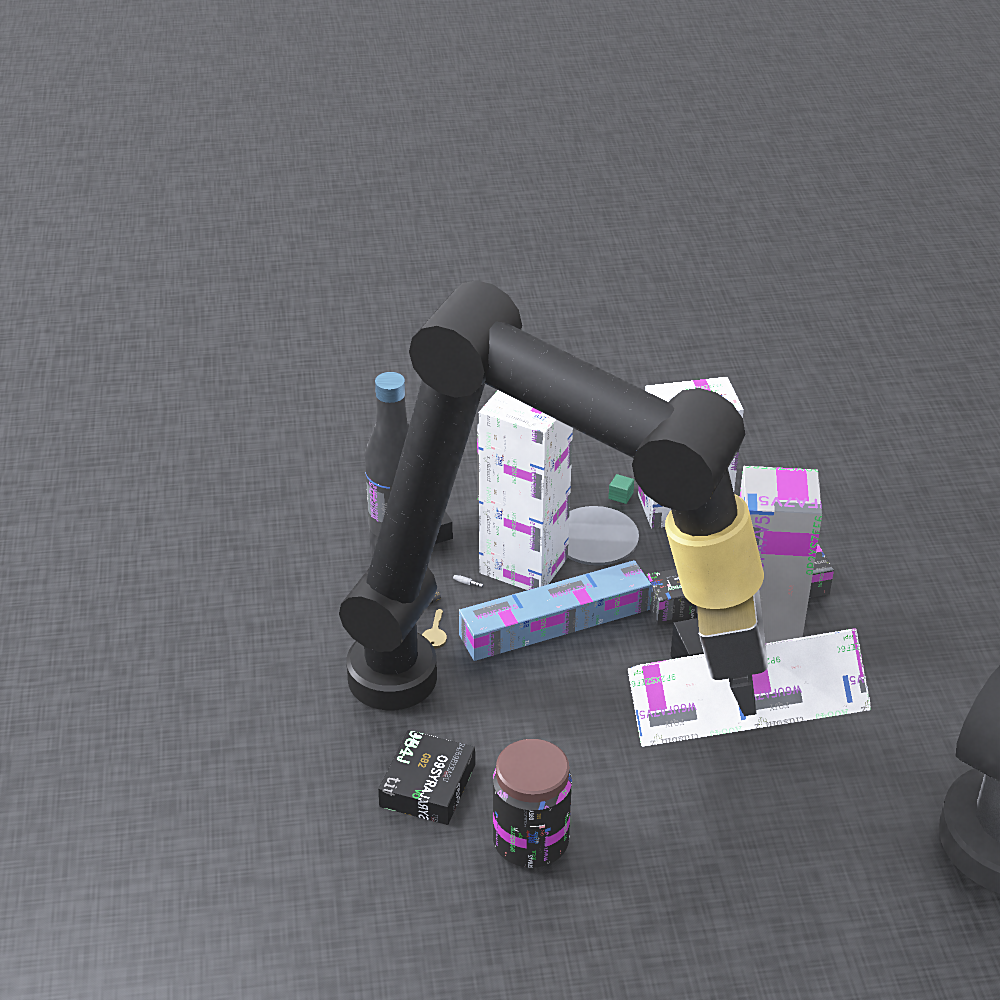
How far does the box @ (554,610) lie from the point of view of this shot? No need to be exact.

6 ft

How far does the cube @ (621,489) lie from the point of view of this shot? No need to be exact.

6 ft

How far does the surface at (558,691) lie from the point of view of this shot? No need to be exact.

6 ft

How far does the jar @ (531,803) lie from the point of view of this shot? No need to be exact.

5 ft

